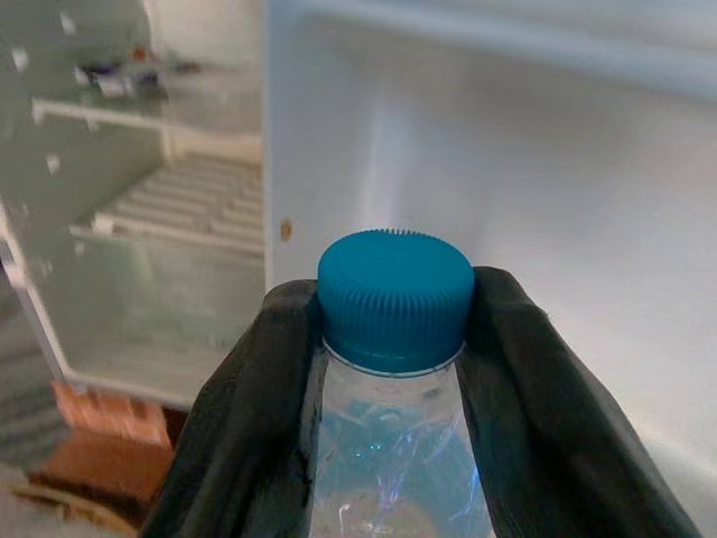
The image puts the point at (214, 222) at a depth of 62.7 cm.
Measured from the camera, the point at (445, 254) is 9.1 cm away.
The point at (303, 65) lies at roughly 24.2 cm from the camera.
Seen from the camera, of the point at (154, 219) and the point at (175, 177) the further one is the point at (175, 177).
The camera sees the point at (154, 385) at a depth of 70.1 cm.
